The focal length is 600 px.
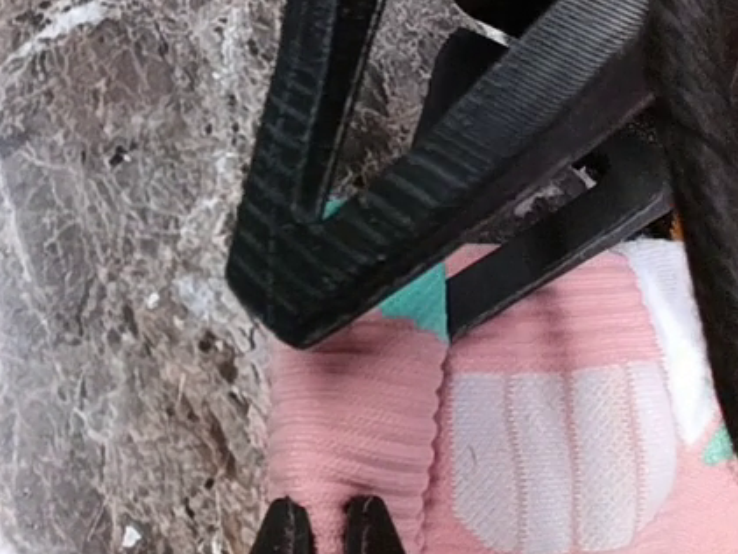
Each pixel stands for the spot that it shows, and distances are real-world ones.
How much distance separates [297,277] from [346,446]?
34 millimetres

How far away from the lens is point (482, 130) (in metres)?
0.061

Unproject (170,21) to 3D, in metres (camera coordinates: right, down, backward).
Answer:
(-0.052, -0.066, -0.141)

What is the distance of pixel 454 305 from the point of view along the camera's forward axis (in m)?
0.118

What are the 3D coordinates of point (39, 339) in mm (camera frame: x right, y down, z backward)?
(-65, 13, -106)

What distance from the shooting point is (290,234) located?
7.3 cm

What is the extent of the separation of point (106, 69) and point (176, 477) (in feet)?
0.316

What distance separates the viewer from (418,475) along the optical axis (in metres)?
0.101

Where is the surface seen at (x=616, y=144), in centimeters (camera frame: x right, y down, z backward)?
(5.1, -2.6, -11.5)

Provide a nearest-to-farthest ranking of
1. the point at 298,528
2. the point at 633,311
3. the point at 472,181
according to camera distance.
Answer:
the point at 472,181 < the point at 298,528 < the point at 633,311

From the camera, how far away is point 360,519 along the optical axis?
0.087 metres

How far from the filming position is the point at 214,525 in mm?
105

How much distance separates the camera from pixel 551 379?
129 mm

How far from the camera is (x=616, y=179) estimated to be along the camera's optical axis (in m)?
0.113

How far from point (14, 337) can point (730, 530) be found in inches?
6.85

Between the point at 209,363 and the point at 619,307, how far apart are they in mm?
95

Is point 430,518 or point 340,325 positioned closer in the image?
point 340,325

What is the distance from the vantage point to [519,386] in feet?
0.418

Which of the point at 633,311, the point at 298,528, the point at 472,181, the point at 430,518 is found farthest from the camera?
the point at 633,311

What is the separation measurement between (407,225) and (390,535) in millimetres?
47

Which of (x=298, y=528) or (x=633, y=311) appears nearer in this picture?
(x=298, y=528)

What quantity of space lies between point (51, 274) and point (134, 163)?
0.103ft
